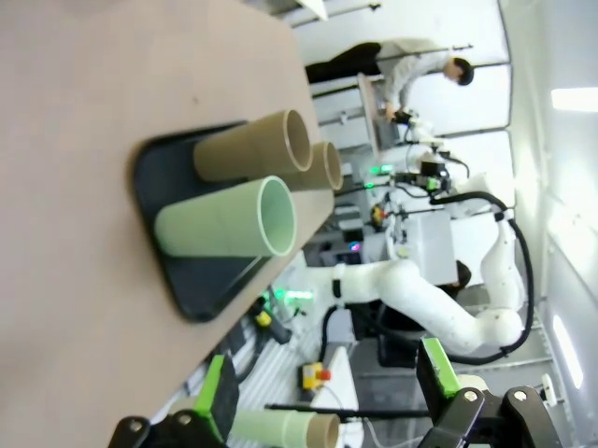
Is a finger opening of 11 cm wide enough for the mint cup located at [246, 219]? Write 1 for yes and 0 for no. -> 1
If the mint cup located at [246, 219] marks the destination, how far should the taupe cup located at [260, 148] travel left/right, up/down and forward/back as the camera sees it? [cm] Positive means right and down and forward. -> (-0.2, 9.3, -9.2)
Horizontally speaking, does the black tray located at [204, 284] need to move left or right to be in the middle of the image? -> right
